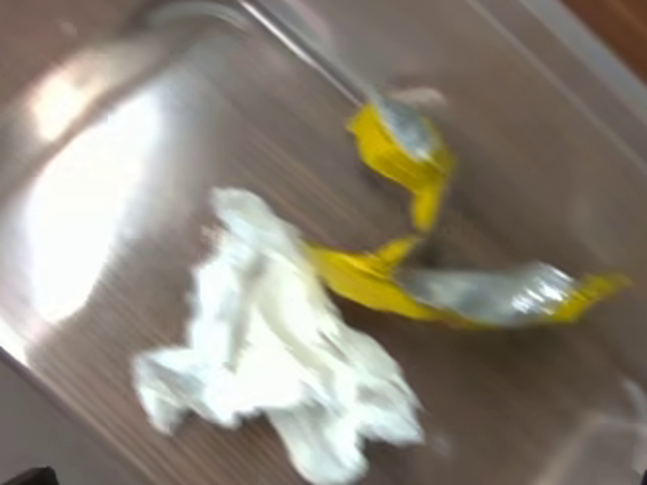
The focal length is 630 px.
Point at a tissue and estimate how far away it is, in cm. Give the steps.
Pixel: (274, 360)
Endpoints: (192, 305), (416, 411)
Size in pixels = sqrt((416 - 192)**2 + (411 - 305)**2) = 248 px
True size ~ 8.1 cm
Depth = focal length * true size / size in pixels = 630 * 8.1 / 248 = 20.6 cm
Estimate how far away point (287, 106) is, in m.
0.250
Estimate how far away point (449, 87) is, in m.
0.208
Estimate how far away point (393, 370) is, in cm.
21.4
